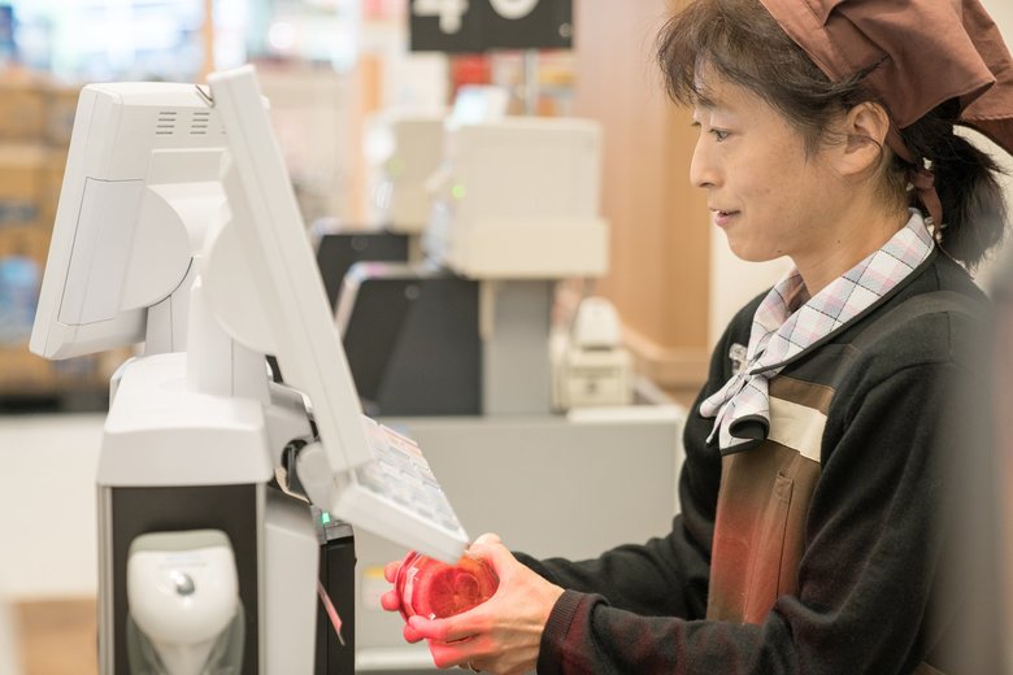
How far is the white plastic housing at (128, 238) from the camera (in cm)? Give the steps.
Opposite edges: (161, 82), (107, 350)
Physical size ≈ 30.7 cm
Size in the image = √((161 − 107)² + (350 − 82)²) = 273 px
Focal length ≈ 1280 px
Distance from the camera = focal length × physical size / size in the image = 1280 × 30.7 / 273 = 143.9 cm
